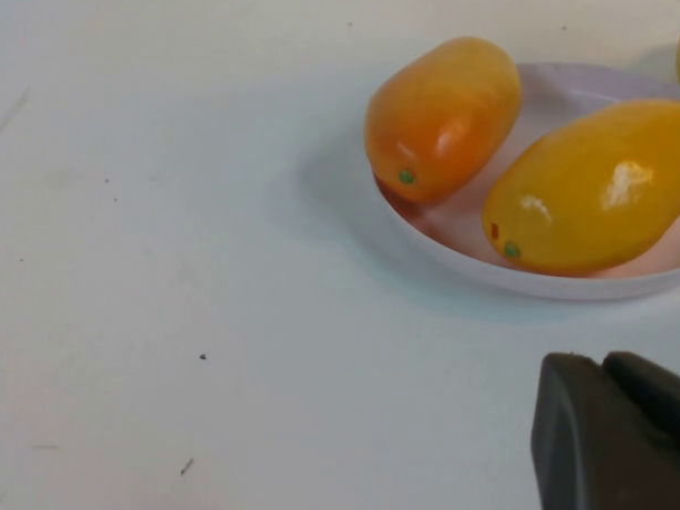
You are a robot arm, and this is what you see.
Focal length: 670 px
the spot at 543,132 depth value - 0.378m
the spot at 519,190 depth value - 0.274m
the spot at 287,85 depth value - 0.459m
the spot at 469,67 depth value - 0.324m
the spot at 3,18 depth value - 0.612m
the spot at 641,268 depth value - 0.292m
